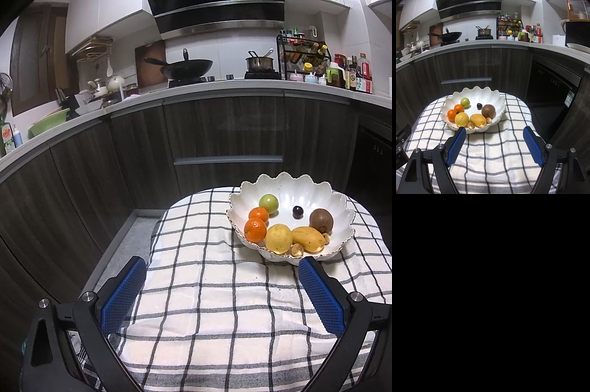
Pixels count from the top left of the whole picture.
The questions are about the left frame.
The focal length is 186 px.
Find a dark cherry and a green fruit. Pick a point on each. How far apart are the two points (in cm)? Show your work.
Dark cherry: at (297, 212), depth ≈ 42.3 cm
Green fruit: at (268, 203), depth ≈ 42.9 cm
Offset in the image plane ≈ 7.6 cm
Depth offset = 42.9 - 42.3 = 0.6 cm
Straight-line distance = sqrt(offset in the image plane^2 + depth offset^2) = sqrt(7.6^2 + 0.6^2) = 7.6 cm
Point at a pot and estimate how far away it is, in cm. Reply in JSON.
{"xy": [259, 62], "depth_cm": 81.8}
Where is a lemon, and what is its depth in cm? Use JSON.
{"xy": [279, 238], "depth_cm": 32.5}
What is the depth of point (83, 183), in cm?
75.1
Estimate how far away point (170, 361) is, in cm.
19.7
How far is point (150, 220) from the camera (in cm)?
125.5
